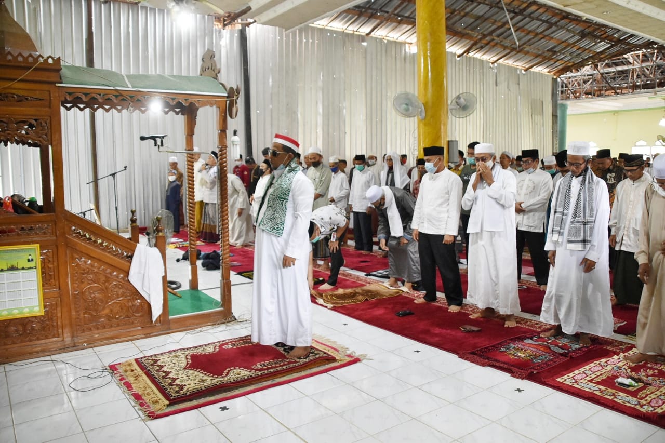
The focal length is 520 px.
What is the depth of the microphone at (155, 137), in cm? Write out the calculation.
Edge pixels: (139, 138), (167, 136)
True size parallel to the image plane ~ 27.3 cm
Size in pixels = sqrt((167 - 139)**2 + (138 - 136)**2) = 28 px
Depth = focal length * true size / size in pixels = 520 * 27.3 / 28 = 507.0 cm
